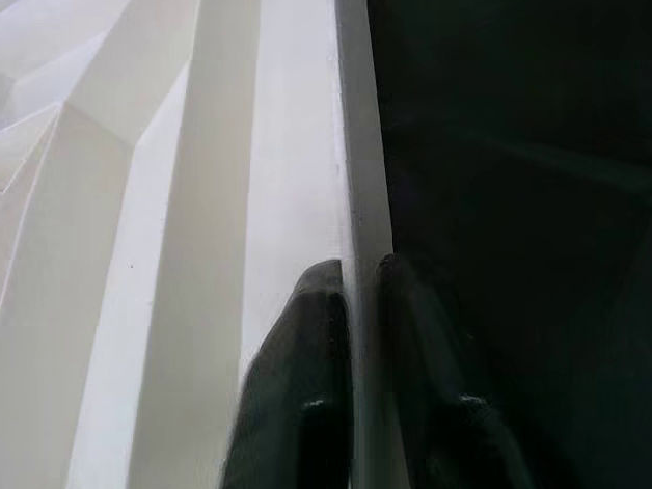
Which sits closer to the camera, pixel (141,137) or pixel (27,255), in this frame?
Pixel (27,255)
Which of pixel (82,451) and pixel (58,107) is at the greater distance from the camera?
Pixel (58,107)
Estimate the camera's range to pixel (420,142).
128 mm
